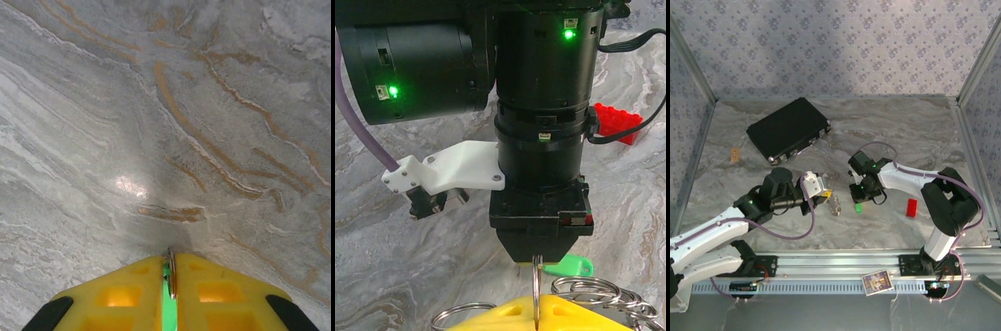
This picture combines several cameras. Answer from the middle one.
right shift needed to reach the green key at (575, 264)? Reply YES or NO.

YES

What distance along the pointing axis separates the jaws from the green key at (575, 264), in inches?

About 6.3 inches

